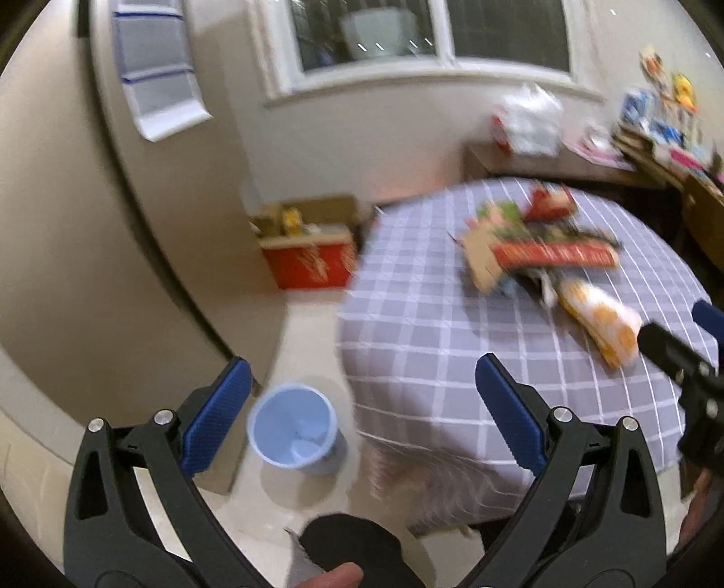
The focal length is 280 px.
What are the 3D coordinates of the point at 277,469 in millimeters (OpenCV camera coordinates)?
(-297, 644, 749)

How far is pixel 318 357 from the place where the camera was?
110.3 cm

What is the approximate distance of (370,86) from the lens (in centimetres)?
93.7

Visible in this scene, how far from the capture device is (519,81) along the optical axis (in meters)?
0.804

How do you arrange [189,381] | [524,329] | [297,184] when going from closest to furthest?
[524,329], [189,381], [297,184]

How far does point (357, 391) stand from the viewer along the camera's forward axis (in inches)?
10.68

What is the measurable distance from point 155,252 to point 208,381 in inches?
15.80

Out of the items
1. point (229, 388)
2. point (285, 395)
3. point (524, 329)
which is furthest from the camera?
point (285, 395)

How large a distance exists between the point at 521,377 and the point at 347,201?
1.201m

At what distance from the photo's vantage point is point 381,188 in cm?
124.5

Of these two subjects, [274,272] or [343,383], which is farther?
[274,272]

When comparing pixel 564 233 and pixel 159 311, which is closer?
pixel 564 233

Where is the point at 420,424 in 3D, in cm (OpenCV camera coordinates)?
(4.6, 12.0, 20.6)

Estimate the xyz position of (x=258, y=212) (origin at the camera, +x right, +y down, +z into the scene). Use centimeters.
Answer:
(-51.3, -32.2, 124.9)

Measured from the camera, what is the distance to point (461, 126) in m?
0.996

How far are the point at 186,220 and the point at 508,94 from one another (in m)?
1.267

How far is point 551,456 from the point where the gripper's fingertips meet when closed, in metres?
0.096

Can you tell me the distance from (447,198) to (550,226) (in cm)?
21.8

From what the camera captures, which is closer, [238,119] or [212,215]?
[212,215]

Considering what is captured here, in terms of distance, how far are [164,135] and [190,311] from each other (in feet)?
1.633

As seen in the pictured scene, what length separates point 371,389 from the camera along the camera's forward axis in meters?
0.252

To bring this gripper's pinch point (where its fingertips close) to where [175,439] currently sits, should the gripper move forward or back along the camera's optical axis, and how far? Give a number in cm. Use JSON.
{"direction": "back", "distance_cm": 7.3}

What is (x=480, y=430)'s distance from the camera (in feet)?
0.590

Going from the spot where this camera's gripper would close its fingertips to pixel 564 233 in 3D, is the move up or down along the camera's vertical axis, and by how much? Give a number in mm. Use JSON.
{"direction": "up", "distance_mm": 89}

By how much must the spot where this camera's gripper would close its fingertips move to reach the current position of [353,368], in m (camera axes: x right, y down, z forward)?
(-0.011, 0.054, 0.139)

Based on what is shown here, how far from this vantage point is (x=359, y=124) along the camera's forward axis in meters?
1.054

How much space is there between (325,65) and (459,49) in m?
0.617
